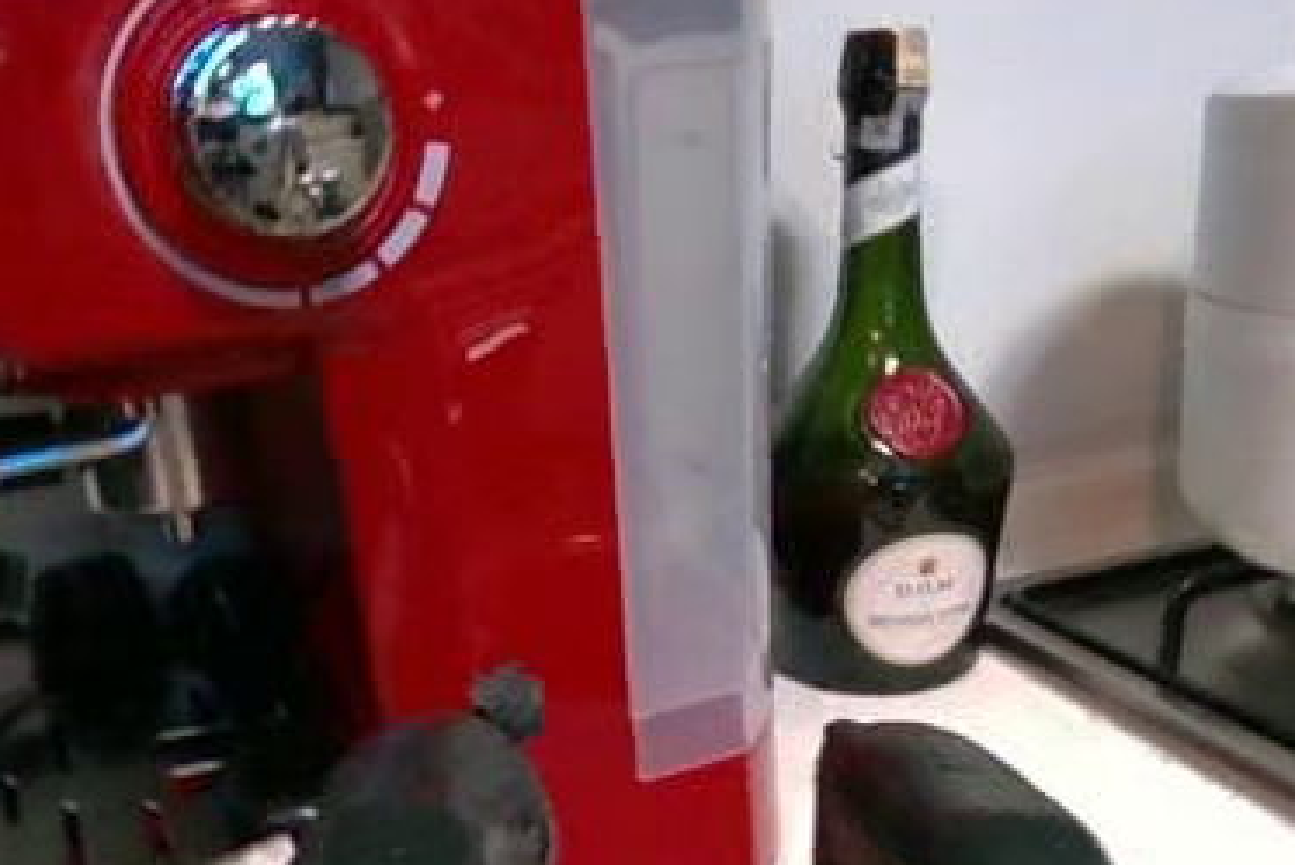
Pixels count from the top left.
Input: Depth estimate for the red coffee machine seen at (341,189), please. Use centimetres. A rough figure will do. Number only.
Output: 31
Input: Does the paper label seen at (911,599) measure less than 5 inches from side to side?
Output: Yes
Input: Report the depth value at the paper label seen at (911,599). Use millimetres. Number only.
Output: 529
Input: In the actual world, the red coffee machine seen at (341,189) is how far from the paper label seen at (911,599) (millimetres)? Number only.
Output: 298
